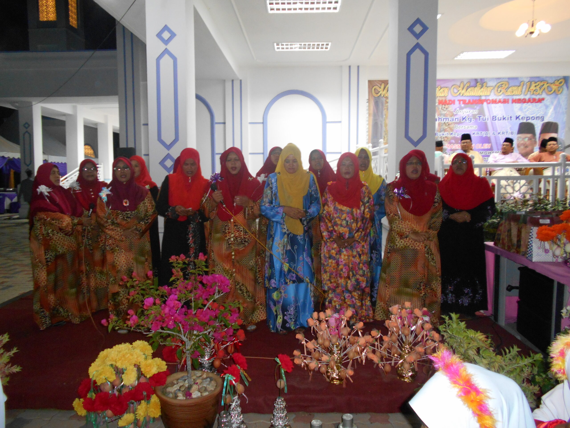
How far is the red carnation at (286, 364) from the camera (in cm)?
214.3
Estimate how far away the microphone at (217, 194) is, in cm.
352.0
